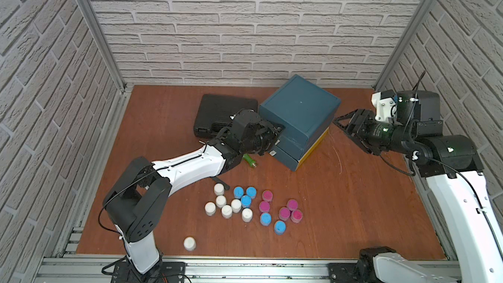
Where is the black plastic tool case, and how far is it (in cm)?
(208, 108), 108.8 cm
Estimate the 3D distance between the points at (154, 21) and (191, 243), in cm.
78.7
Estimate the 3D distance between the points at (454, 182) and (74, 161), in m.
1.029
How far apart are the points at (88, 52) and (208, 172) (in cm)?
72.1
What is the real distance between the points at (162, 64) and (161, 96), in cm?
13.9
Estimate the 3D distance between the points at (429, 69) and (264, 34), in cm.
60.2
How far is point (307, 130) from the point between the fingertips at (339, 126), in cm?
12.4
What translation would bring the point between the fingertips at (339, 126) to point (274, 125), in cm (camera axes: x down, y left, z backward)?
0.4, 14.7, -13.2
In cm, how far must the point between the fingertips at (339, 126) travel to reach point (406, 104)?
20.1
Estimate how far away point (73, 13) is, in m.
0.908
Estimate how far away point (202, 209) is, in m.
0.858
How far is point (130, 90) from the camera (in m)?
1.237
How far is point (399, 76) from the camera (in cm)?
112.1
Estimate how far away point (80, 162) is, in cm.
96.1
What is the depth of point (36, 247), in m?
0.754
